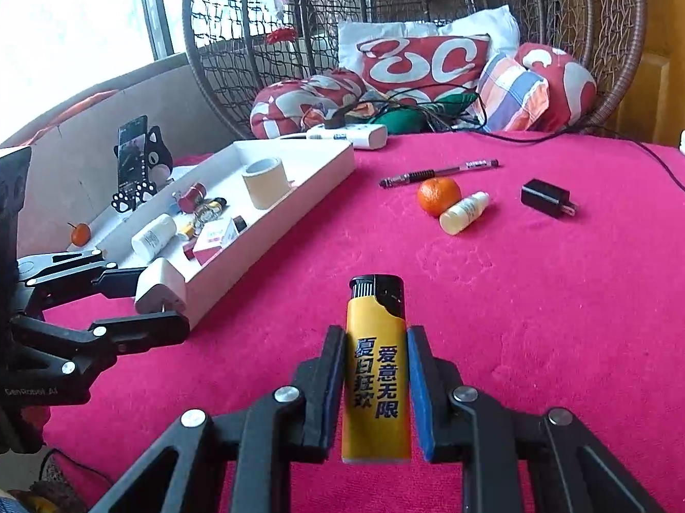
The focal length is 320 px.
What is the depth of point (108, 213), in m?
0.487
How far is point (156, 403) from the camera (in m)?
0.176
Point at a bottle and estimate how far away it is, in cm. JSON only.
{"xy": [470, 207], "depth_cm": 26.7}
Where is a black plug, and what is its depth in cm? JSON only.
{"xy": [542, 195], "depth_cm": 26.3}
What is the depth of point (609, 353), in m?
0.152
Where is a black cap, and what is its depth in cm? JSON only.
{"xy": [388, 288], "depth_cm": 13.1}
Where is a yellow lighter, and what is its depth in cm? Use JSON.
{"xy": [377, 406], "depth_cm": 9.9}
